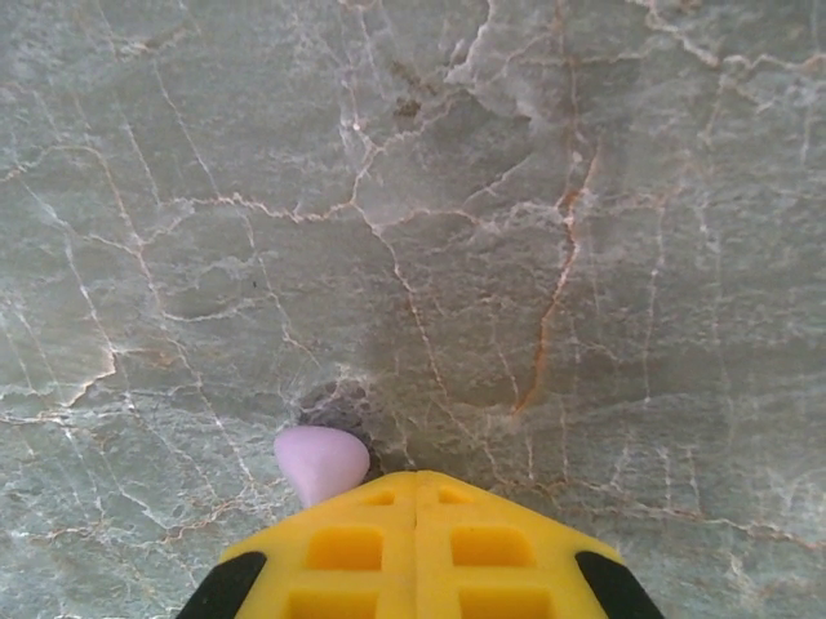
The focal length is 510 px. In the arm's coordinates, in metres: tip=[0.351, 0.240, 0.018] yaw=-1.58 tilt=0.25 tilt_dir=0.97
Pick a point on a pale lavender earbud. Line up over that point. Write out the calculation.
Pale lavender earbud: at (323, 461)
Where the gripper would land: (420, 494)
Offset right in the image: about -0.015 m
Offset up in the image: about 0.011 m
Image right, in the arm's axes = (cos(yaw), sin(yaw)) = (cos(-1.58), sin(-1.58)) = (-0.009, -1.000)
Image up, in the arm's axes = (-sin(yaw), cos(yaw)) = (1.000, -0.009)
Move = offset right * image right + offset up * image up = -0.015 * (-0.009, -1.000) + 0.011 * (1.000, -0.009) = (0.011, 0.015) m
Goal = tip + move = (0.351, 0.240) + (0.011, 0.015) = (0.362, 0.255) m
Length of the move = sqrt(0.011^2 + 0.015^2) = 0.019 m
Lined up already (within 0.02 m)? 0.019 < 0.02, so yes
